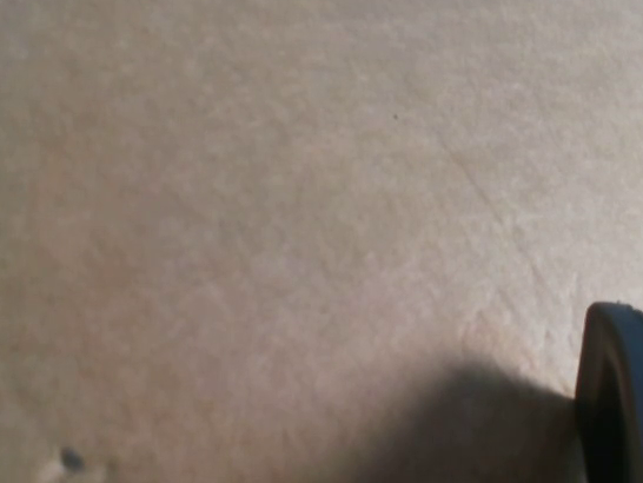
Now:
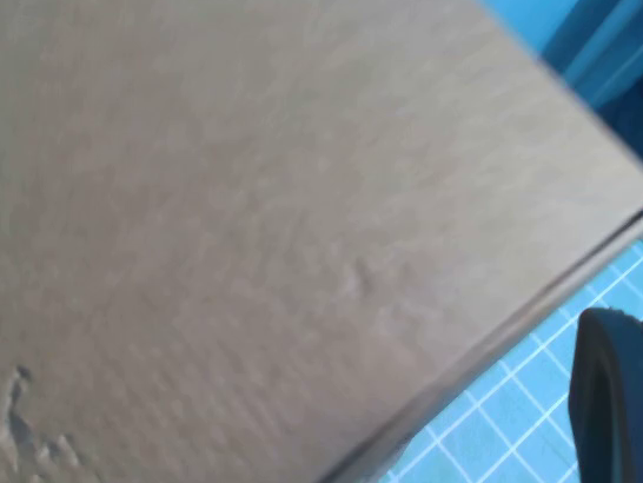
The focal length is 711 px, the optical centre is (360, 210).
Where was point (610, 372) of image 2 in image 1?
on the gripper
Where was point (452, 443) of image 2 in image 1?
out of view
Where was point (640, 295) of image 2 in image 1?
out of view
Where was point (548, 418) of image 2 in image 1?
out of view
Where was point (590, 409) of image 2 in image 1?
on the gripper
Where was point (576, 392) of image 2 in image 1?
on the gripper
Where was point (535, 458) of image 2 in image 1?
out of view
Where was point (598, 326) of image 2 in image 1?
on the gripper
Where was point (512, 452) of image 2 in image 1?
out of view
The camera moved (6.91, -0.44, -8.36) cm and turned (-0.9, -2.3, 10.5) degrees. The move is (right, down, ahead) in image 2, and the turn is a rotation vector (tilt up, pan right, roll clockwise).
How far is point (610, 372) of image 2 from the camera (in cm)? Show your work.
In image 1: it moves with the camera, so can't triangulate
Estimated depth ~ 9.3 cm
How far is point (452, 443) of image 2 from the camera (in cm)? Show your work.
In image 1: out of view, so can't triangulate
Estimated depth ~ 50.4 cm
